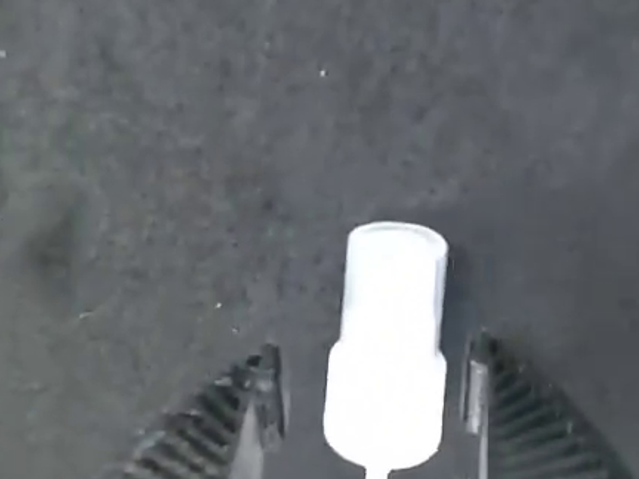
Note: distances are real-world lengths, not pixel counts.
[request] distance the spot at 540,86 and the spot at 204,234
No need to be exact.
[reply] 3 inches
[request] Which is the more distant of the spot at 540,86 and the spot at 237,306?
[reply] The spot at 237,306
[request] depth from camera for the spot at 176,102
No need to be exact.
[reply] 5 inches
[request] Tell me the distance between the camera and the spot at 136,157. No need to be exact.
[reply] 5 inches
